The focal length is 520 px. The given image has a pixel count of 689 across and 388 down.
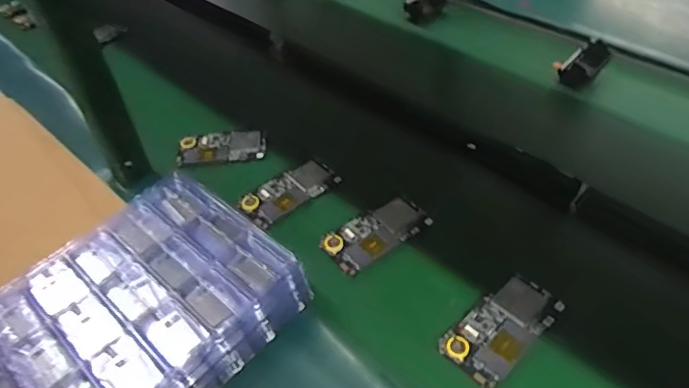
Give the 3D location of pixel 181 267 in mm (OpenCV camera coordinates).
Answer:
(-156, 70, 504)

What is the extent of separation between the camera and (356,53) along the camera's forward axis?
1.141 metres

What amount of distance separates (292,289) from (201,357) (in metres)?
0.101

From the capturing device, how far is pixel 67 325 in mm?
475

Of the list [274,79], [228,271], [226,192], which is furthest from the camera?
[274,79]

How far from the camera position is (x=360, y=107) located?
119.1 centimetres

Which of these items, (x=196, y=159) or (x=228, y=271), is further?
(x=196, y=159)

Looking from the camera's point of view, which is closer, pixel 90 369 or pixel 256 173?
pixel 90 369

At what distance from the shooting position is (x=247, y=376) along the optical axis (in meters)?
0.488

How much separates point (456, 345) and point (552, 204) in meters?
0.227

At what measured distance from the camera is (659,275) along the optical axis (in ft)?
1.908

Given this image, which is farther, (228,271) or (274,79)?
(274,79)

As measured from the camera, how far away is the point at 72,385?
435 millimetres

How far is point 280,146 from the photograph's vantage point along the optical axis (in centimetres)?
112.3

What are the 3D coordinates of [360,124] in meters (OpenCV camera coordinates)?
(0.039, -0.166, 1.247)

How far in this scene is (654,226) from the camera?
23.14 inches

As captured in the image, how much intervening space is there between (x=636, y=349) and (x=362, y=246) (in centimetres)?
32.5

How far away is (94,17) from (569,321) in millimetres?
932

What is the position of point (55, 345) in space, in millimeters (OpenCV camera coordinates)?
(-255, 133, 463)

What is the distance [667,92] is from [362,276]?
21.25 inches

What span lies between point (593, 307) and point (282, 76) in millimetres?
657

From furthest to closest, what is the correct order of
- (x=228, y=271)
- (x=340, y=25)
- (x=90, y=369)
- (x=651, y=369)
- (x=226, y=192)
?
(x=340, y=25), (x=226, y=192), (x=651, y=369), (x=228, y=271), (x=90, y=369)

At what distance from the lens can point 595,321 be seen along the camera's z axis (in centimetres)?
59.9
